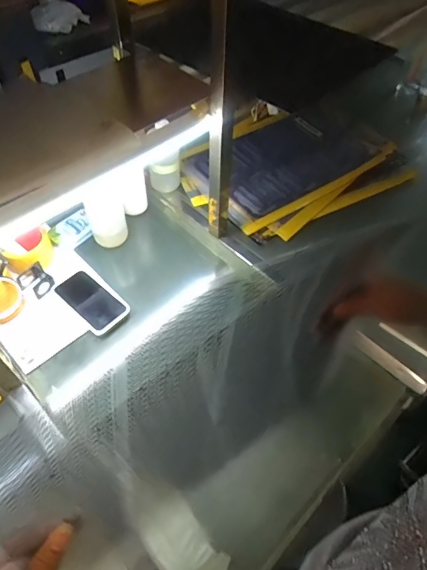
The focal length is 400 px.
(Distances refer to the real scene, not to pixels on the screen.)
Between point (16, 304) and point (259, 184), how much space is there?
62.4 cm

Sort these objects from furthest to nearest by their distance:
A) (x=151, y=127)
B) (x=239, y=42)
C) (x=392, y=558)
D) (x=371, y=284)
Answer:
(x=239, y=42)
(x=151, y=127)
(x=371, y=284)
(x=392, y=558)

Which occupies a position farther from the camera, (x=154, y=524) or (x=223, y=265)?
(x=223, y=265)

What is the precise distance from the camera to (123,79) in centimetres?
81.2

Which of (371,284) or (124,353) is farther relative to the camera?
(124,353)

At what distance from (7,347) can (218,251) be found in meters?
0.456

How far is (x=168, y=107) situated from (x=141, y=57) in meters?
0.099

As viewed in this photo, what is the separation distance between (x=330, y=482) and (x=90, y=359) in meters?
0.445

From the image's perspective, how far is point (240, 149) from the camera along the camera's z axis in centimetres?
110.0

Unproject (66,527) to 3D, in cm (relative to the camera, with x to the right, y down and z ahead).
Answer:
(-11.6, 19.1, 31.8)

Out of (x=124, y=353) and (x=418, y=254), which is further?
(x=418, y=254)

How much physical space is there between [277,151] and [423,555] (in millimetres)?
1064

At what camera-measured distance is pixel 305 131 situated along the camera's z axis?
1152 mm

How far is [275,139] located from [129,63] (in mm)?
497

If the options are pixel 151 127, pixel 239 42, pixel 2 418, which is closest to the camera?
pixel 2 418

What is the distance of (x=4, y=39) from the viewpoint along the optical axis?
1.362 metres

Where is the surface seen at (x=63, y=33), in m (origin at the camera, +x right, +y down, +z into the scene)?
(-0.573, -0.962, 1.542)

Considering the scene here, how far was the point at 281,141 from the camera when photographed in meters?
1.147

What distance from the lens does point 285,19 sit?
2.945ft

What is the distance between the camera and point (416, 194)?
111.7 centimetres

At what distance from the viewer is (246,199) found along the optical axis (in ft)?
3.208

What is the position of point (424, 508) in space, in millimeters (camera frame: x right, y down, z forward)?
(137, 145, 263)

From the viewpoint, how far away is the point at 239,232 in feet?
2.977
